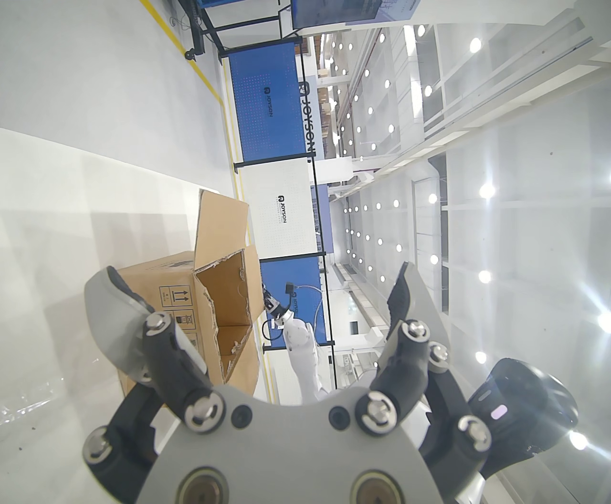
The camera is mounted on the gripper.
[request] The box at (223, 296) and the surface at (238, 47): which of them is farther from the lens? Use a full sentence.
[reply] In this photo, of the box at (223, 296) and the surface at (238, 47), the more distant one is the surface at (238, 47).
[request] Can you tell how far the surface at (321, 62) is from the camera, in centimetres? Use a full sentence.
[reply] In camera coordinates, the surface at (321, 62) has a depth of 586.2cm.
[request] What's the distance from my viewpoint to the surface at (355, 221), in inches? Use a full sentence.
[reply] The distance between the lens and the surface at (355, 221) is 276.8in.
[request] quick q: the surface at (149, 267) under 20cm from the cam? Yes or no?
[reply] no
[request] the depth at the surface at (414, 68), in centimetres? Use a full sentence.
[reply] The surface at (414, 68) sits 411.7cm from the camera.
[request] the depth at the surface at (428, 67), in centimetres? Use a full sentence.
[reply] The range from the camera to the surface at (428, 67) is 398.9cm.
